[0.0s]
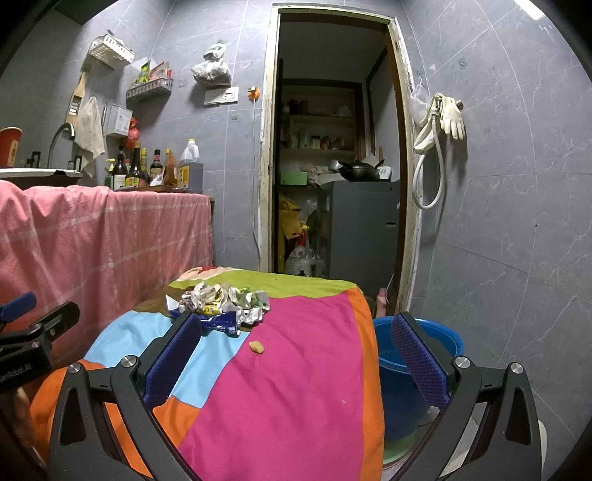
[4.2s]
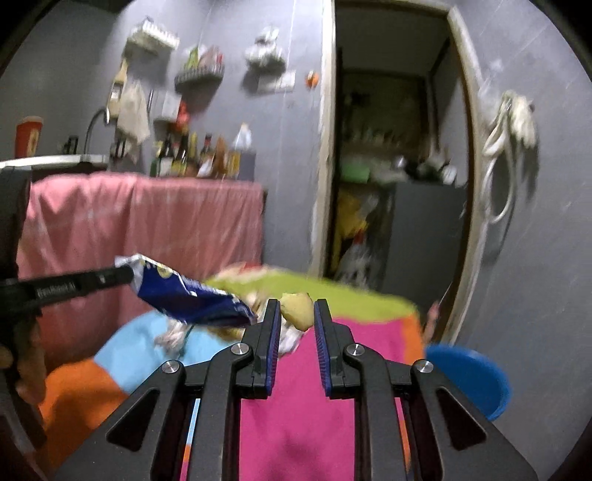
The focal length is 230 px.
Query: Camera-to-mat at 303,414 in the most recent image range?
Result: 0.197 m.
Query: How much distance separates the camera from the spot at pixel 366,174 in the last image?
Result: 1.857 m.
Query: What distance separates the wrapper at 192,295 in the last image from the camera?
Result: 0.173 m.
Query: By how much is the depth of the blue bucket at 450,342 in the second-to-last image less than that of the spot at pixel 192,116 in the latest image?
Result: 0.527 m.
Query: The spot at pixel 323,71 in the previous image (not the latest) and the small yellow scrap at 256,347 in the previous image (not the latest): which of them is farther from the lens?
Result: The spot at pixel 323,71 in the previous image (not the latest).
